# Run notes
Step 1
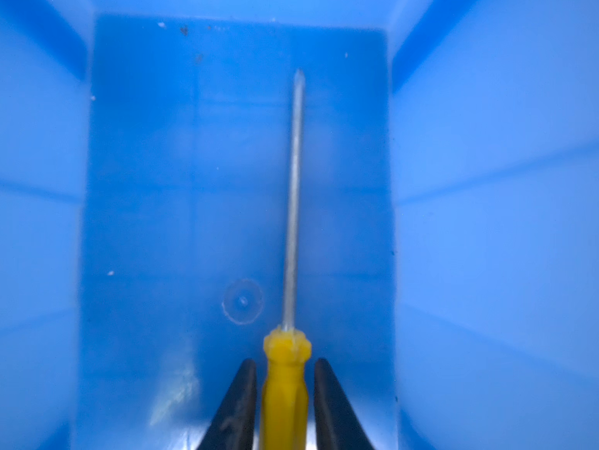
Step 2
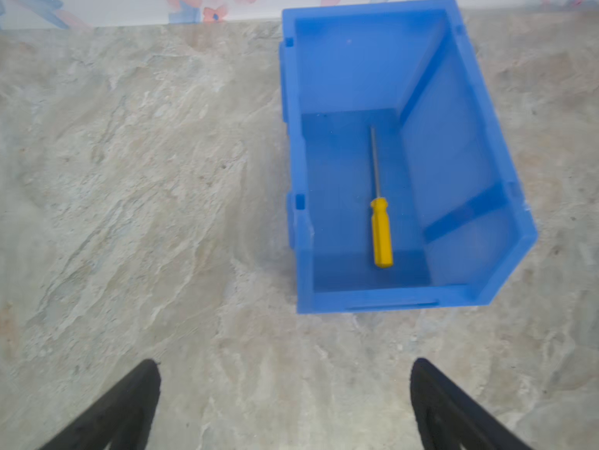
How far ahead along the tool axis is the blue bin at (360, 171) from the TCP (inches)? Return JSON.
{"result_in": 9.1}
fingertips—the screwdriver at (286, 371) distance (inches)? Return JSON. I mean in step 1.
{"result_in": 0.2}
